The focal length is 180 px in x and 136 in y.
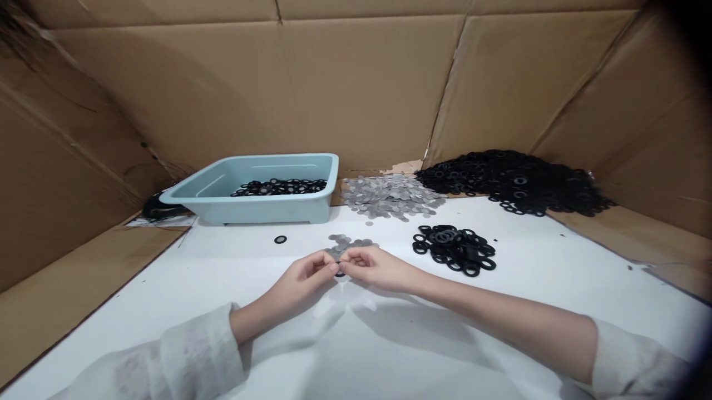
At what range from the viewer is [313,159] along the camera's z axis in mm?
488

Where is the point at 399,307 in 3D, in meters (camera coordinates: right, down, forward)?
(0.068, 0.198, 0.240)

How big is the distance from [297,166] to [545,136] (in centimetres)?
72.3

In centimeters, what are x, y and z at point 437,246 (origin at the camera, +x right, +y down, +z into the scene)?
(15.9, 11.7, 31.7)

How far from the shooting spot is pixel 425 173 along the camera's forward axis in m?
0.540

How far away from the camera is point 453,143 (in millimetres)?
524

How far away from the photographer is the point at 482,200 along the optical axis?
1.484ft

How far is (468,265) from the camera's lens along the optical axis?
27.9 centimetres

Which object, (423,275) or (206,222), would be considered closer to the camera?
(423,275)

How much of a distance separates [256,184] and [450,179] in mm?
564

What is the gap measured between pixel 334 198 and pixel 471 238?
0.319 m

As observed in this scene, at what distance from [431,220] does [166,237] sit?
566 mm

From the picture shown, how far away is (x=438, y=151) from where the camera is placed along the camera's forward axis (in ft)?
1.778

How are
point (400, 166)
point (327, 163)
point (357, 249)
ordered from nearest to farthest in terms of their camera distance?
1. point (357, 249)
2. point (327, 163)
3. point (400, 166)

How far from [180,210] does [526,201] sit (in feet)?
2.647

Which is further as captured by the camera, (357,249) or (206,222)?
(206,222)

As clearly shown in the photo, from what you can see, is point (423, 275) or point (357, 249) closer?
point (423, 275)

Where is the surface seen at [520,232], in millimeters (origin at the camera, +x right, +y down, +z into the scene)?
(341, 94, 353)

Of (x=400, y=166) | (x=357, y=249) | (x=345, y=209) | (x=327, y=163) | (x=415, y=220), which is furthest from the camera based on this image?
(x=400, y=166)

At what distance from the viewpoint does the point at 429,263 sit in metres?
0.298

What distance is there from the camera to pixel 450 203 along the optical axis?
0.444 m

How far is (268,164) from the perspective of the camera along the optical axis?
1.620ft

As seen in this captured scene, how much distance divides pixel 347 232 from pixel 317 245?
0.227ft
